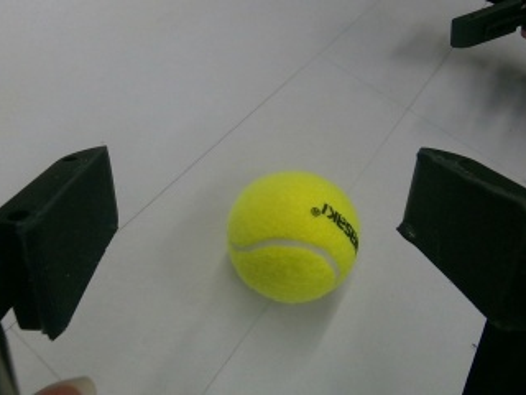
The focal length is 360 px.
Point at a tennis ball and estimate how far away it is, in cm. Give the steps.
Pixel: (293, 232)
Opposite edges: (293, 171), (293, 302)
Span in the image = 302 - 171 = 131 px
Physical span: about 6.1 cm
Distance from the camera = focal length * physical span / span in the image = 360 * 6.1 / 131 = 16.8 cm
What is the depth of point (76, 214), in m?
0.080
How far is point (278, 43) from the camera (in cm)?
32.0
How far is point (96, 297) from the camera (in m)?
0.184
